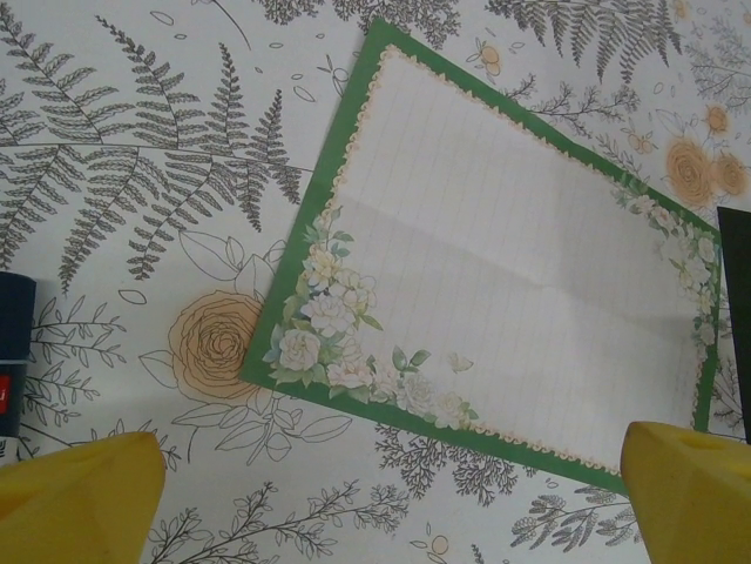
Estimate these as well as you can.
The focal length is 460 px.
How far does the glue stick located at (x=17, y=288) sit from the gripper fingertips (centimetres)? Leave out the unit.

11.8

